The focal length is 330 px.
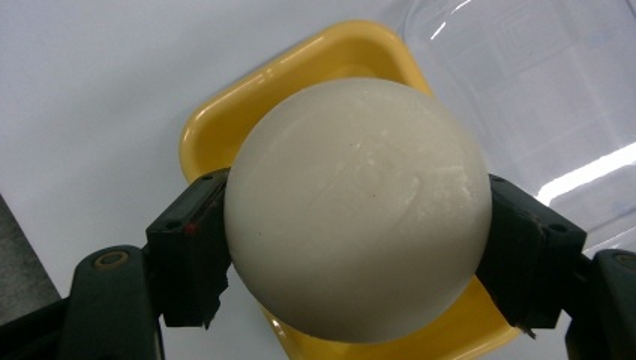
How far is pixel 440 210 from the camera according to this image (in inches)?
2.65

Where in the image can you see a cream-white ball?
[359, 207]

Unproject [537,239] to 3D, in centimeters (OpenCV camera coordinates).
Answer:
(4.5, 1.2, 6.7)

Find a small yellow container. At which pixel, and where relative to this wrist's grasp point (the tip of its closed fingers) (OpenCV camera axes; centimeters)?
[225,128], offset (-4.4, -2.7, 0.8)

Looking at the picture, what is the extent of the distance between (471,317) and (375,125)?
0.10 metres

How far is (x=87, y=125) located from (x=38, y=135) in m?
0.03

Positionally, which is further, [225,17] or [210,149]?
[225,17]

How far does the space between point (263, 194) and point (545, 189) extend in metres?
0.14

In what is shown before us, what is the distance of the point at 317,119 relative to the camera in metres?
0.07

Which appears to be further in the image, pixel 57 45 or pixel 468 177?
pixel 57 45

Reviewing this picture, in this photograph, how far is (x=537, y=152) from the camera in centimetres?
14.3

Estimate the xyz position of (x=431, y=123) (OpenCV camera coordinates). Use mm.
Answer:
(24, -12, 69)

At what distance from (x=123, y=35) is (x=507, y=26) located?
0.572ft

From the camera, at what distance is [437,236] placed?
0.07 meters

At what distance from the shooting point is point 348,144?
6.7 cm

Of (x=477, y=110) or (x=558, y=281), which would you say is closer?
(x=558, y=281)

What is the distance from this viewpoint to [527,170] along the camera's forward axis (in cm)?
14.4

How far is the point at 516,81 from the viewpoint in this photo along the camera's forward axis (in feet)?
0.46

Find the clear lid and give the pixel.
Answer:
[525,90]

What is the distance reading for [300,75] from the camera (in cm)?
11.6
